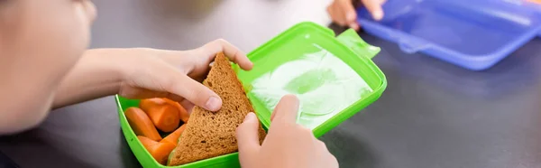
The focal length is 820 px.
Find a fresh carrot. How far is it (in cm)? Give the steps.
Pixel: (161, 113)
Edges: (142, 99), (178, 126)
Size in pixels = sqrt((178 - 142)^2 + (126 - 99)^2) = 45 px
Real size ≈ 4.5 cm
Depth = focal length * real size / size in pixels = 820 * 4.5 / 45 = 82.0 cm
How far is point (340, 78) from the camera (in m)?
0.870
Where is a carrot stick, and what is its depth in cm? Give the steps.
Pixel: (157, 149)
Edges: (137, 136), (168, 155)
Size in pixels = sqrt((168 - 137)^2 + (155 - 136)^2) = 36 px
Real size ≈ 3.4 cm
Depth = focal length * real size / size in pixels = 820 * 3.4 / 36 = 77.4 cm
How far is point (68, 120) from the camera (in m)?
0.854
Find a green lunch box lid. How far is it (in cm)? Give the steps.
Pixel: (314, 76)
Edges: (238, 74), (384, 76)
Size in pixels = sqrt((384 - 238)^2 + (76 - 74)^2) = 146 px
Real size ≈ 15.7 cm
Depth = focal length * real size / size in pixels = 820 * 15.7 / 146 = 88.2 cm
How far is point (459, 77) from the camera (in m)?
0.914
